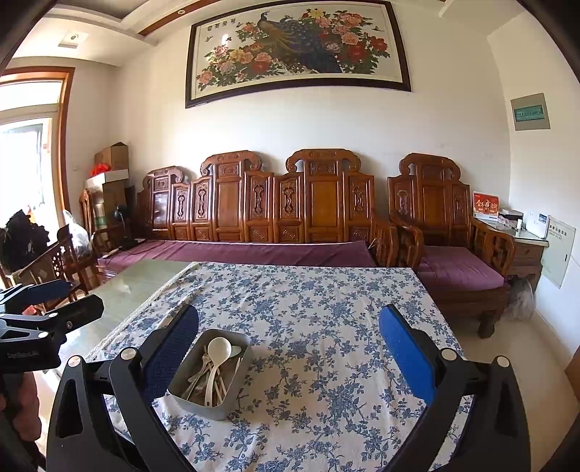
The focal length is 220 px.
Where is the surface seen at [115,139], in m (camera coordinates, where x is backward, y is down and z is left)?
(-1.720, -1.179, 1.928)

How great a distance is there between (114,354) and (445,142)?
2.138 m

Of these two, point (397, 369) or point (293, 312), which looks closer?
point (397, 369)

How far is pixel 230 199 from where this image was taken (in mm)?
1628

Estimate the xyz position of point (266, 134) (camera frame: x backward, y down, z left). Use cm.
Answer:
(-151.3, -81.7, 16.4)

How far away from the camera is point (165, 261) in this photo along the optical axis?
1.021 m

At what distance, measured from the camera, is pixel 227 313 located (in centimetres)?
62.7

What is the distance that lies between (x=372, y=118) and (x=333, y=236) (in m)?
0.910

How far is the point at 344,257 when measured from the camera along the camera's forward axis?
1.238m

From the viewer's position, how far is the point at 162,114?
61.94 inches

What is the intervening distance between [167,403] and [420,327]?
0.646 meters

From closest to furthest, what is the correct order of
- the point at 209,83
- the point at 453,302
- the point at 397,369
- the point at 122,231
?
the point at 397,369
the point at 453,302
the point at 209,83
the point at 122,231

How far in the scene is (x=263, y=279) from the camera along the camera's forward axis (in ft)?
2.738

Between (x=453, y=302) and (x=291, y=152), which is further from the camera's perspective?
(x=291, y=152)

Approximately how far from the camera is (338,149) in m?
1.417

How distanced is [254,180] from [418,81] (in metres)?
1.514

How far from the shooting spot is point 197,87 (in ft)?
4.707

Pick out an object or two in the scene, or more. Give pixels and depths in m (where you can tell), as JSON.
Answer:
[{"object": "tray", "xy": [203, 405]}, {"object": "spoon", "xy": [218, 350], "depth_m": 0.441}]
